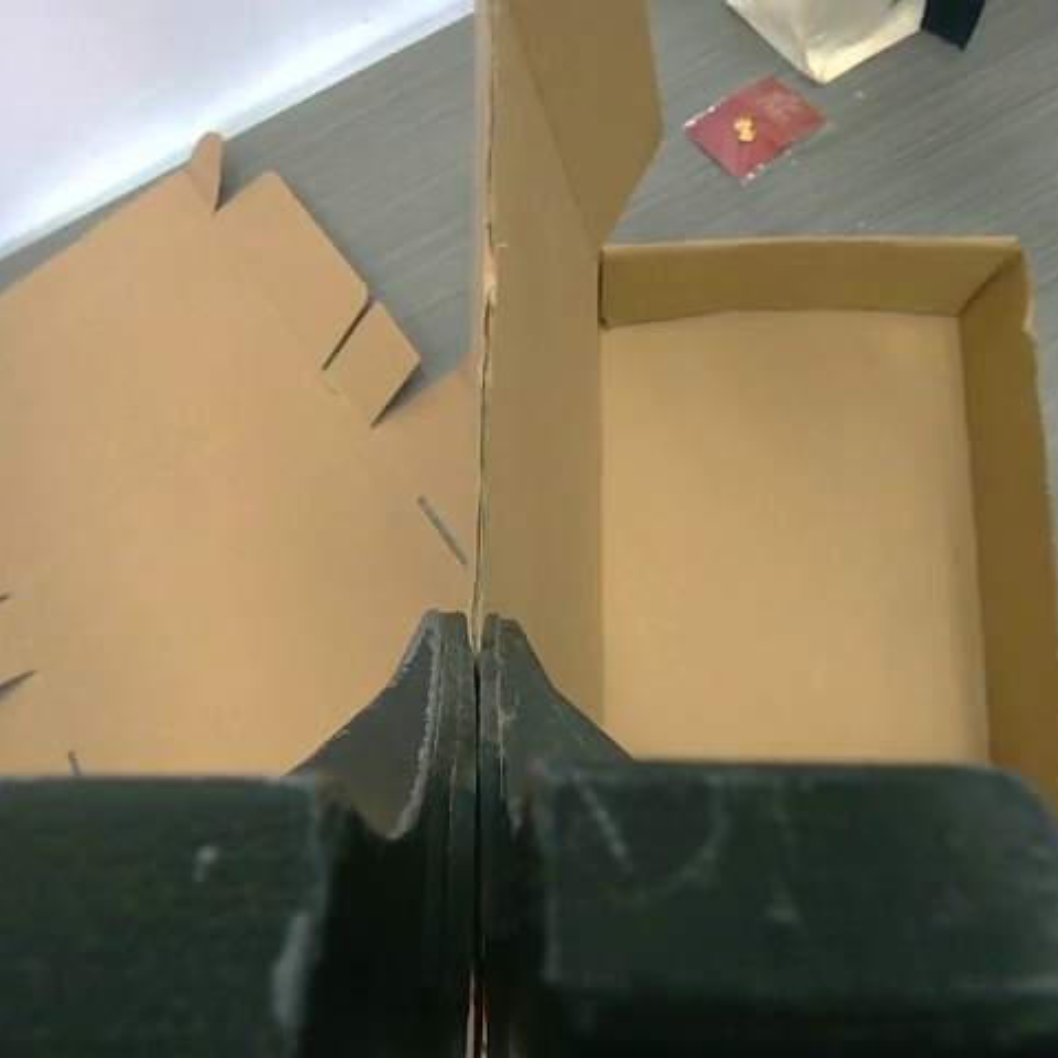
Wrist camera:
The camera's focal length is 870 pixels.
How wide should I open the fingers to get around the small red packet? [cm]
7.1 cm.

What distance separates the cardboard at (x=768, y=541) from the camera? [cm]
42.3 cm.

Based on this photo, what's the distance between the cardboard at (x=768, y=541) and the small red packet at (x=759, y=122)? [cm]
30.6 cm.

